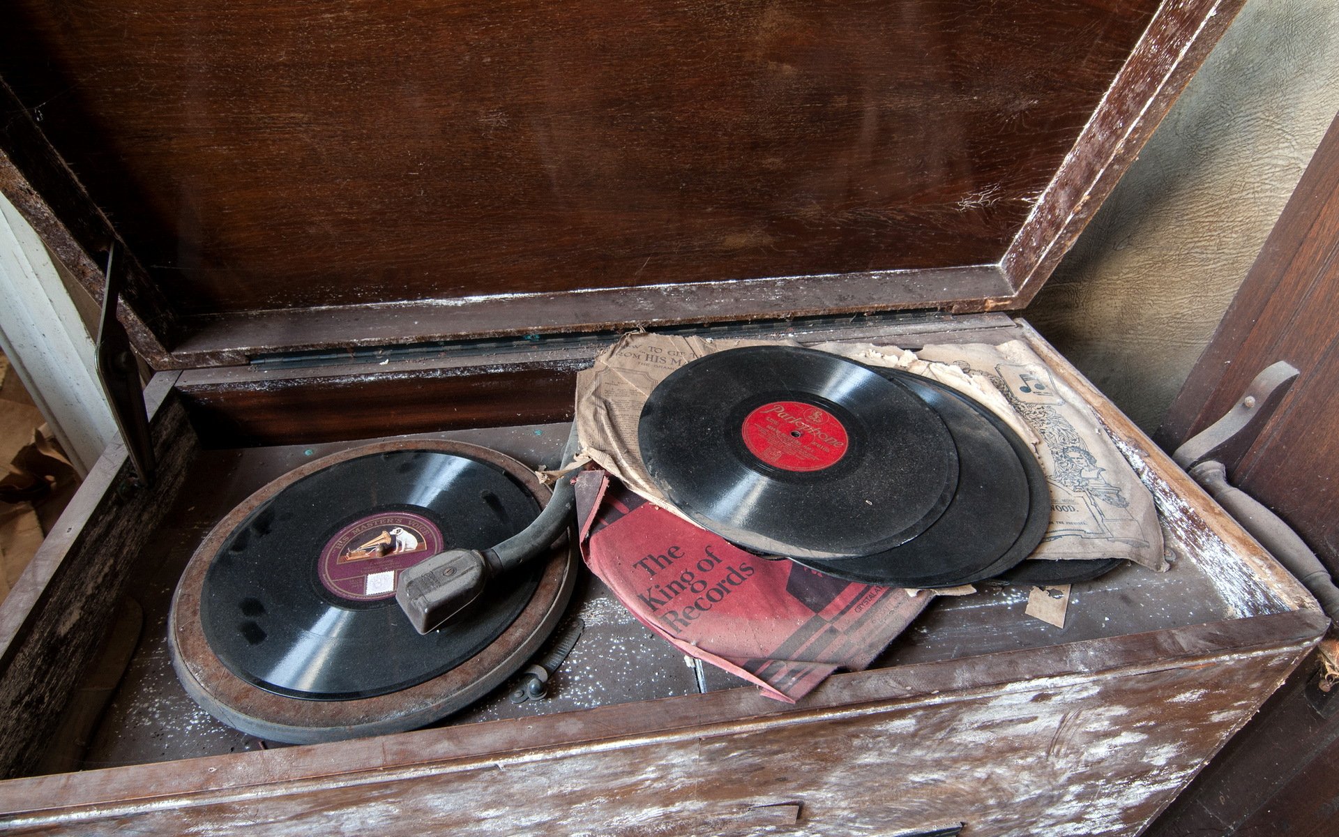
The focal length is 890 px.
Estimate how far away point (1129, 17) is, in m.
0.756
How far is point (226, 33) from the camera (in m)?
0.658
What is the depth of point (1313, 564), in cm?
69.1
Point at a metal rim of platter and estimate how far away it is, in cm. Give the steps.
Location: (385, 704)
Endpoints: (180, 672), (573, 572)
Apparent size = √((573 − 180)² + (672 − 572)²) = 406 px
Physical size ≈ 28.5 cm
Depth = focal length × physical size ÷ apparent size = 890 × 28.5 ÷ 406 = 62.5 cm
